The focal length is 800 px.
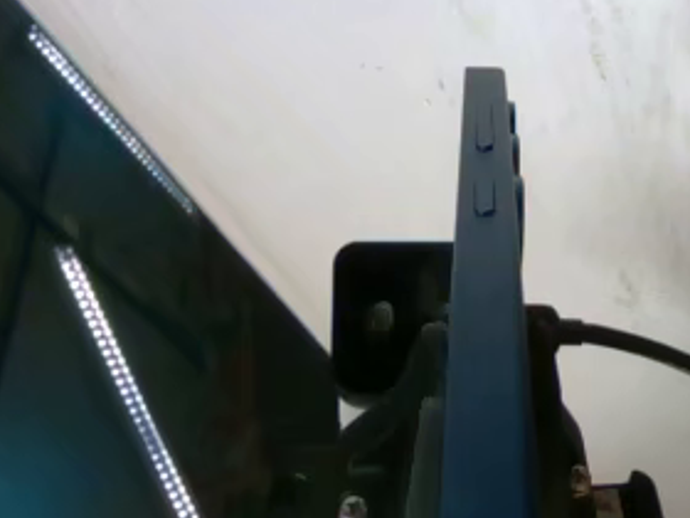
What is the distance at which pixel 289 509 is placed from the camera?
0.591ft

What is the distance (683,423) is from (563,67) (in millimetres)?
391

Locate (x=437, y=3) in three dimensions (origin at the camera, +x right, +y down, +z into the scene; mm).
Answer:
(47, -125, 397)

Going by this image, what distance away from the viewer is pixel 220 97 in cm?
42.5

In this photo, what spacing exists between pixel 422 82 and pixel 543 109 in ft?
0.237

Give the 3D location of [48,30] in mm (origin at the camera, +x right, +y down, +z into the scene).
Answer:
(-129, -102, 397)

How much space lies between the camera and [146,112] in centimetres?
42.8

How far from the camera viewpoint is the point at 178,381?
1.827 m

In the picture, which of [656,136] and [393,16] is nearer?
[393,16]

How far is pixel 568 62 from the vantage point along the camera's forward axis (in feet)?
1.383

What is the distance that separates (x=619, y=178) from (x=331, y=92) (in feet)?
0.609

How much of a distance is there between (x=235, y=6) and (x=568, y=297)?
291 mm

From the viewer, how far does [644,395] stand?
2.069 feet

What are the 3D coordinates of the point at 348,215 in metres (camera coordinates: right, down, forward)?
(0.004, -0.025, 0.482)

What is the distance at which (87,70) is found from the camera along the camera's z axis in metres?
0.411

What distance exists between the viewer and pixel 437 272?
0.224m

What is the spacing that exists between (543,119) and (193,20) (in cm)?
18.9

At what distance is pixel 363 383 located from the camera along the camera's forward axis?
22.2cm

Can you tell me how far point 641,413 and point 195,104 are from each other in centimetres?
44.3

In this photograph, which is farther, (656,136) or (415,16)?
(656,136)
